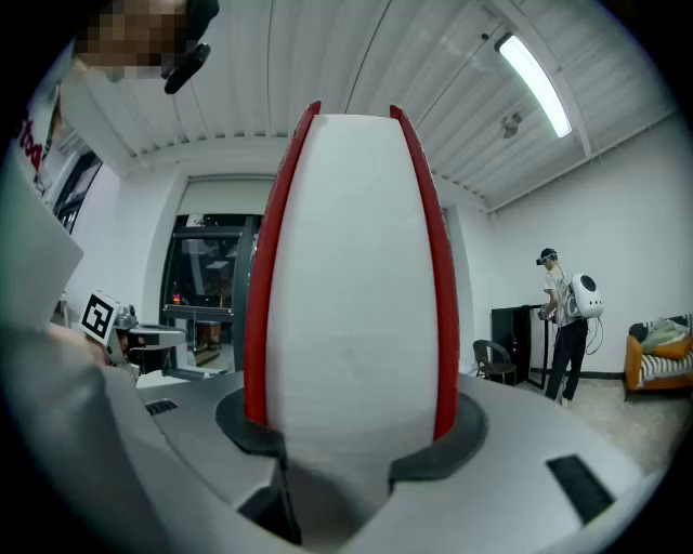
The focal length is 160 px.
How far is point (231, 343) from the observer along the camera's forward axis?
4.592 feet

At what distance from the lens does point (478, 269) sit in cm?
201.9

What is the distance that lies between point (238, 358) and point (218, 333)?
14.41 inches

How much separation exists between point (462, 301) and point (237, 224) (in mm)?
3026

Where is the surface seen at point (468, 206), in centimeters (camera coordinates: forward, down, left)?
(223.0, -119.8, -200.3)

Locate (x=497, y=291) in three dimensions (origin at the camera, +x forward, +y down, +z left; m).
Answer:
(2.084, 0.219, -2.409)

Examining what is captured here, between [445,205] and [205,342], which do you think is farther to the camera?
[445,205]

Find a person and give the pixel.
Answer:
(563, 324)

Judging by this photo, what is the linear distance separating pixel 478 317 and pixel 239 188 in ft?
11.298

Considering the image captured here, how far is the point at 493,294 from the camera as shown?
2037mm

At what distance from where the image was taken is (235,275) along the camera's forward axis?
1.441 meters

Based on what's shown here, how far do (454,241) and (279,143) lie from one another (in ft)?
8.750

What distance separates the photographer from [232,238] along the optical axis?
152.5cm

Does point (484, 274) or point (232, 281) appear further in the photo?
point (484, 274)

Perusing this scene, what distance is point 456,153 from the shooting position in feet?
5.211

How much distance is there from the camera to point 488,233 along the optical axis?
2284 mm

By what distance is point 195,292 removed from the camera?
52.99 inches
